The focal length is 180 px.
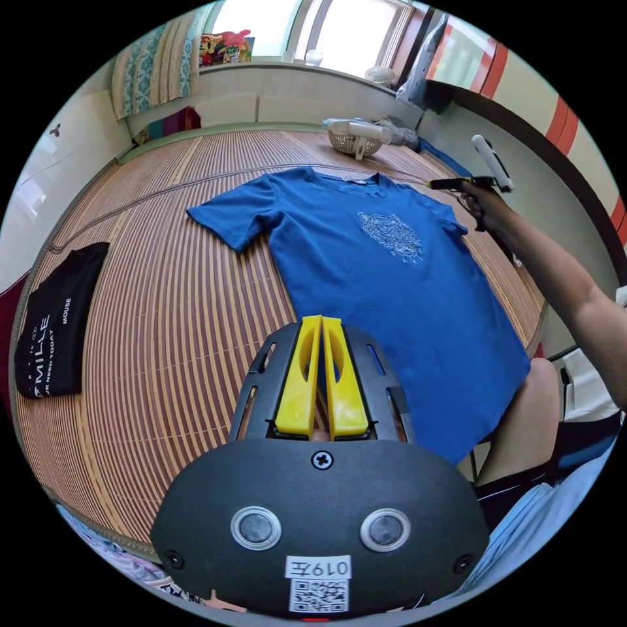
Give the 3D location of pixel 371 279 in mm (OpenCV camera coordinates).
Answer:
(121, -86, 391)

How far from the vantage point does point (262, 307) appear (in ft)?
1.045

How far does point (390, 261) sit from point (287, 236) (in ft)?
0.856

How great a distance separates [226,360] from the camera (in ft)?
0.880

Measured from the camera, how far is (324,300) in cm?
34.4

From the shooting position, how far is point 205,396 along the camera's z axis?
0.238 m

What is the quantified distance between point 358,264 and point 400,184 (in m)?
0.650

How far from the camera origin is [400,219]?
1.762 feet

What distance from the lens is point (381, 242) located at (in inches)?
17.90

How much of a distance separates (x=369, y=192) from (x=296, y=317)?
1.942 feet

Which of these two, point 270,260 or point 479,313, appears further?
point 479,313

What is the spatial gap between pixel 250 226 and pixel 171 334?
10.90 inches

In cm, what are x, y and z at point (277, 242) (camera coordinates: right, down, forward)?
(-8.4, -16.4, 37.4)

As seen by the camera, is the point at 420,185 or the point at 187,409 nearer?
the point at 187,409

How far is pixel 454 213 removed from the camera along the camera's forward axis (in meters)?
0.716

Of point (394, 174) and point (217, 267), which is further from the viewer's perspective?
point (394, 174)

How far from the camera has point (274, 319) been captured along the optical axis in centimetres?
31.3

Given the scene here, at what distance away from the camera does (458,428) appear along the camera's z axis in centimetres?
29.0

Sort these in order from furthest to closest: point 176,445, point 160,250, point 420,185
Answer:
point 420,185 → point 160,250 → point 176,445

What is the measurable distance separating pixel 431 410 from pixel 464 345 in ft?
0.670

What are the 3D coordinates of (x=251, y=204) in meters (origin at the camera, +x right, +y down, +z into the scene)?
(-0.178, -0.317, 0.435)

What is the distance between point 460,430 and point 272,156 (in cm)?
120.6

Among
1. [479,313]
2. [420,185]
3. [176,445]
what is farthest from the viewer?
[420,185]
